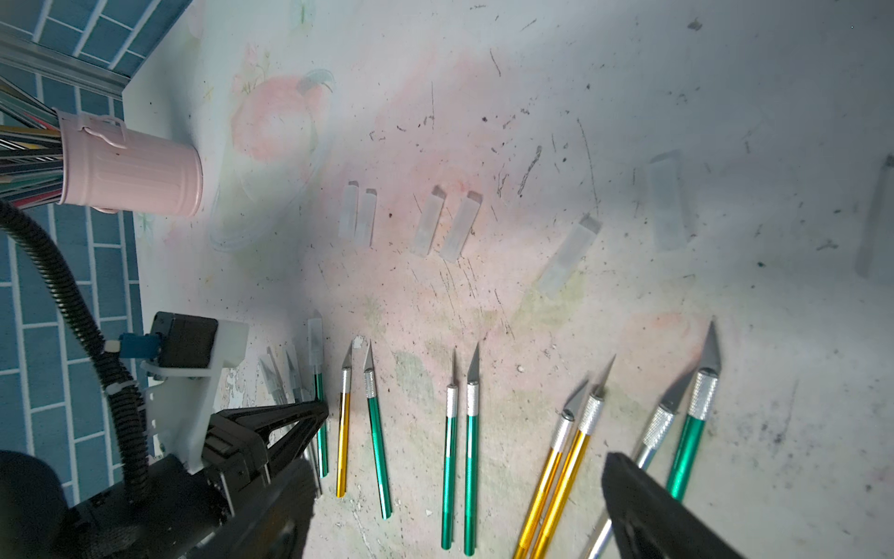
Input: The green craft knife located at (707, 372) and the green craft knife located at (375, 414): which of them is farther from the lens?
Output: The green craft knife located at (375, 414)
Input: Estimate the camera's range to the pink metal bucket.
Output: 337 mm
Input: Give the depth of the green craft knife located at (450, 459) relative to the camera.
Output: 227 mm
